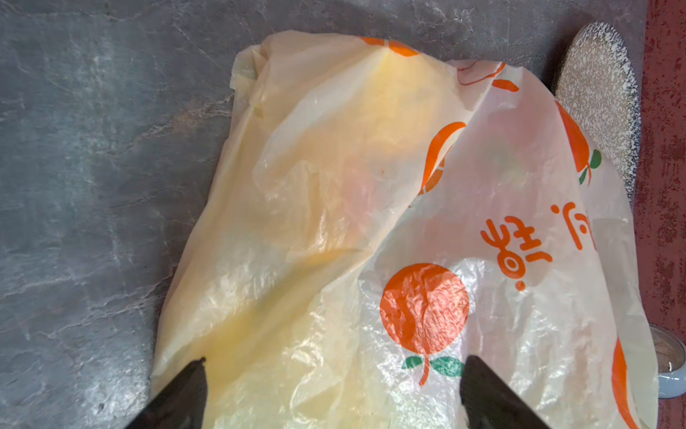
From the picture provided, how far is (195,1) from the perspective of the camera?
157 mm

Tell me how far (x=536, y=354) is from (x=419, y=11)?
0.766 ft

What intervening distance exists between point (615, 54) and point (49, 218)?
0.61 meters

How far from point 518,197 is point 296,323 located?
0.12 metres

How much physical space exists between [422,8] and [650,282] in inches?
26.98

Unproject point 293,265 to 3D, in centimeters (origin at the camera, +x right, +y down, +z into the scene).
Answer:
(-2.0, 1.9, 13.0)

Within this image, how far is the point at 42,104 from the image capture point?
0.422 feet

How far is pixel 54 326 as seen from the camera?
139mm

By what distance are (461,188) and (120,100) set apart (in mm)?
171

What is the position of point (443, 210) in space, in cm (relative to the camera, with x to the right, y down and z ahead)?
(5.0, -0.2, 15.8)

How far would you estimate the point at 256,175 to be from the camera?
12.6 centimetres

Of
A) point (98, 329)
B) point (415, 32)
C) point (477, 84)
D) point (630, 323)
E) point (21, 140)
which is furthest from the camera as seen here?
point (415, 32)

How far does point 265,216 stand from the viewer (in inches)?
5.04

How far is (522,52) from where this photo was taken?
333mm

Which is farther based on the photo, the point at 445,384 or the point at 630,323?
the point at 630,323

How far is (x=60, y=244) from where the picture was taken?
13.7cm

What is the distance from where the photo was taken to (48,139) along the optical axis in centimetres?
13.1

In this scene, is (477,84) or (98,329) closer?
(98,329)

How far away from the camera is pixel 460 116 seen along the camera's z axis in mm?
160

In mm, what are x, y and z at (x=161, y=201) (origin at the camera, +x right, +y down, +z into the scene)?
(-93, -6, 158)

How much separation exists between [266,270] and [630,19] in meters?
0.68

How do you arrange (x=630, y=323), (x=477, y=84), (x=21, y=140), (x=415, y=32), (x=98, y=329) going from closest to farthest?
(x=21, y=140) < (x=98, y=329) < (x=477, y=84) < (x=630, y=323) < (x=415, y=32)

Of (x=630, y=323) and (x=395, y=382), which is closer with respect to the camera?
(x=395, y=382)
